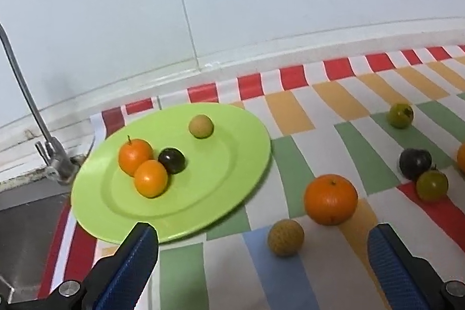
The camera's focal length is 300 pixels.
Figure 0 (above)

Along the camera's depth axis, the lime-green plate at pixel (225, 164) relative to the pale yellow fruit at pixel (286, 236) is farther.
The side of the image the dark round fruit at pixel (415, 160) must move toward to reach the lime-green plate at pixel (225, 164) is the left.
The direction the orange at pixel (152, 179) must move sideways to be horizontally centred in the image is right.
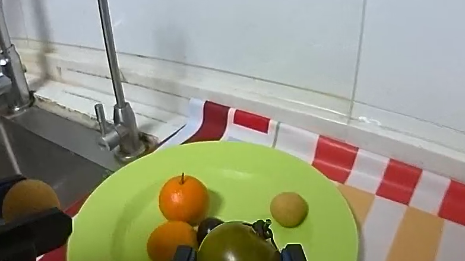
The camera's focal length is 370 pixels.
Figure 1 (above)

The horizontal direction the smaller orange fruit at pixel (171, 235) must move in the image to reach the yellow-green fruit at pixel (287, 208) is right.
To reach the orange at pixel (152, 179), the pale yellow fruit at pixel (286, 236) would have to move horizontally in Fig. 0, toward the left.
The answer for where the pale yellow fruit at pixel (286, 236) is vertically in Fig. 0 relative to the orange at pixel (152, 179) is down.
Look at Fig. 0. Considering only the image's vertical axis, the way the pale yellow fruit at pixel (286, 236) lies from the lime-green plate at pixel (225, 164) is down.
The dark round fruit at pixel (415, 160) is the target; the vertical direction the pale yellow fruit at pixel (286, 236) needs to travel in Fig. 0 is up.
